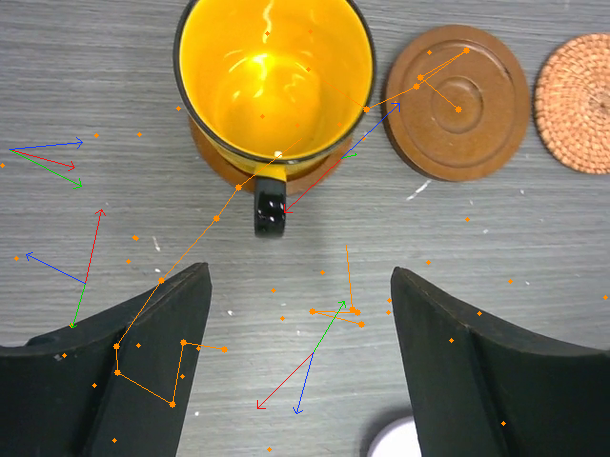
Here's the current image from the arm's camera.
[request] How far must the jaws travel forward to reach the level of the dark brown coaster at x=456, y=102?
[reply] 15.7 cm ahead.
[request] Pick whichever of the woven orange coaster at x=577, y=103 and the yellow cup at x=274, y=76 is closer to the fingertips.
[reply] The yellow cup, it's closer.
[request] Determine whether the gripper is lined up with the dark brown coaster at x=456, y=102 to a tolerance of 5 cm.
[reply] no
